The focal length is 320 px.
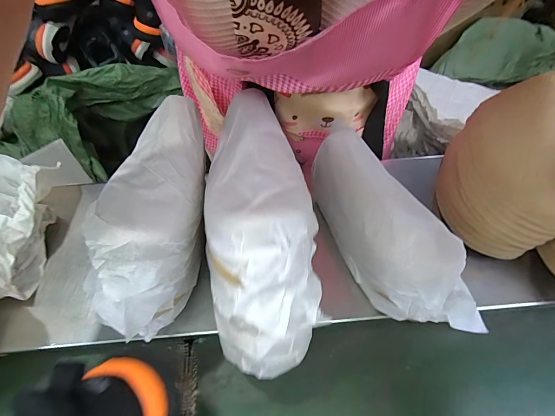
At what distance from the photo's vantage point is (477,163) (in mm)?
390

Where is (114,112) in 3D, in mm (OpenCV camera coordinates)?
(-475, -279, 934)

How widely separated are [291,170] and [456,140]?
28.4 centimetres

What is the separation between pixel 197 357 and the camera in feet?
1.207

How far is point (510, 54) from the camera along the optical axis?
1121 millimetres

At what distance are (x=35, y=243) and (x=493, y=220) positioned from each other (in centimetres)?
55.4

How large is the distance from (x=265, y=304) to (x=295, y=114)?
0.255 m

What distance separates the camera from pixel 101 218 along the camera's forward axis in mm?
286

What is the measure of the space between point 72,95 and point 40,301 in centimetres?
66.6

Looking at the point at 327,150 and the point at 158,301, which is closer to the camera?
the point at 158,301

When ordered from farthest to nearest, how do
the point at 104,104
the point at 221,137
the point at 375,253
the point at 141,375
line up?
1. the point at 104,104
2. the point at 221,137
3. the point at 375,253
4. the point at 141,375

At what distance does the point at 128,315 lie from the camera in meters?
0.278

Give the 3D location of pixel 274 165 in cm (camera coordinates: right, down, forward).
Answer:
(-0.2, -4.0, 30.0)

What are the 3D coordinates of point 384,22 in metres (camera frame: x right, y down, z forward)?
(0.069, -0.119, 0.206)

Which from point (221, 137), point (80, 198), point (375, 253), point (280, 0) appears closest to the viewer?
point (280, 0)

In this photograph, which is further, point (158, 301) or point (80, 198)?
point (80, 198)

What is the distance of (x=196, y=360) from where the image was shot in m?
0.366

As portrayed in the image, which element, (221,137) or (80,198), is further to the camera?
(80,198)

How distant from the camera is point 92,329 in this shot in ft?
1.196

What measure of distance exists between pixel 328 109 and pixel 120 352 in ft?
1.258

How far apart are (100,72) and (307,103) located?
0.739 meters

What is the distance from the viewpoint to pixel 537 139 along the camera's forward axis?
0.349 meters

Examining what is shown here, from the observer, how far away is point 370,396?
1.122 feet
